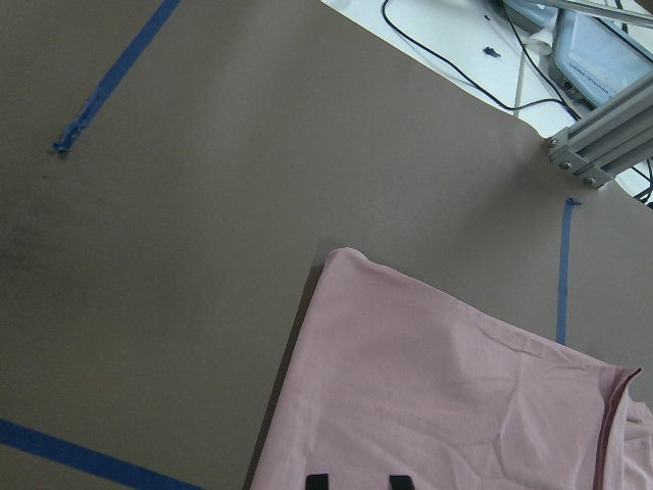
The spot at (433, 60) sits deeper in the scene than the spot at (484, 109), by 16.6 cm.
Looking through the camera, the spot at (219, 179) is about 32.6 cm away.
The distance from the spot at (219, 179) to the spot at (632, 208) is 44.6 cm.
